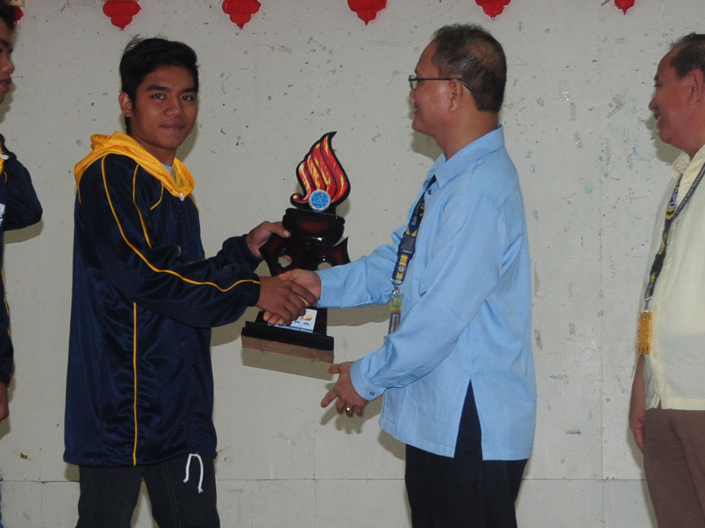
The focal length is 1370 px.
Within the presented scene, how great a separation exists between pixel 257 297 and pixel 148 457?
49 cm

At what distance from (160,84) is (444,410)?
1.08 meters

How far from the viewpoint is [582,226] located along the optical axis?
611cm

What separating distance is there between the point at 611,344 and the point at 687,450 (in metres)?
2.82

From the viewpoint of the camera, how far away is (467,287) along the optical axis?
10.5 feet

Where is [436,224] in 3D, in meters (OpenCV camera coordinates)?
(0.20, -0.09, 3.32)

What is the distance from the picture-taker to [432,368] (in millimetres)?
3223

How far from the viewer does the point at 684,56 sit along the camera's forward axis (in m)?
3.41

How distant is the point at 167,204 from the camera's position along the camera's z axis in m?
3.40

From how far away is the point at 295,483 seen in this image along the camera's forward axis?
619 cm

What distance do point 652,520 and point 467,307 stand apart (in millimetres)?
3211

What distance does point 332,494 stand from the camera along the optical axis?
6182mm

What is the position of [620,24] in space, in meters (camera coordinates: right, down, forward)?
(1.16, -1.04, 6.12)

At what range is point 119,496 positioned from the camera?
10.8 ft

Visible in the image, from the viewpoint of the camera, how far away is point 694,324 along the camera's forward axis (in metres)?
3.28

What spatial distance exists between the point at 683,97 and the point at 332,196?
0.92 m

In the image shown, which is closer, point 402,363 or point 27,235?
point 402,363

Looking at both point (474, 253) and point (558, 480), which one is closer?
point (474, 253)

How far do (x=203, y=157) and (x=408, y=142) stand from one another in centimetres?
94

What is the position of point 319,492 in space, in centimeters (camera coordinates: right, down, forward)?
(-15, 104, 619)

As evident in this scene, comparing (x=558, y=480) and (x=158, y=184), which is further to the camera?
(x=558, y=480)
